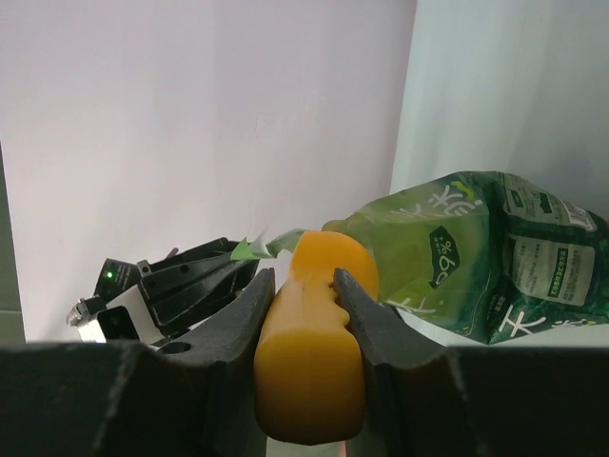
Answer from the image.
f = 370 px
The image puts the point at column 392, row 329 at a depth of 8.3 centimetres.
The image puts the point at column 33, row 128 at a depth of 86.0 centimetres.
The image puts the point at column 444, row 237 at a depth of 26.6 centimetres.
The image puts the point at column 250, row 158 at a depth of 91.6 centimetres.
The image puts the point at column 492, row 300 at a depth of 30.6 centimetres.
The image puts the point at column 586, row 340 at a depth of 30.0 centimetres.
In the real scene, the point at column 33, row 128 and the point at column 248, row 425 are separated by 104.4 centimetres, point to point.
